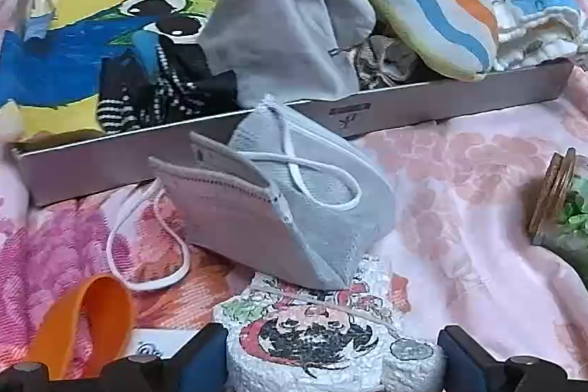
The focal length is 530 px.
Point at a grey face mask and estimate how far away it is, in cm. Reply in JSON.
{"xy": [286, 229], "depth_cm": 17.4}
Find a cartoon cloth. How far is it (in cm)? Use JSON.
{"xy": [306, 353], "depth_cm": 14.0}
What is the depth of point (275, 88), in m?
0.26
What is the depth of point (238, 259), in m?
0.20
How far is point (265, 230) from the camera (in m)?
0.18
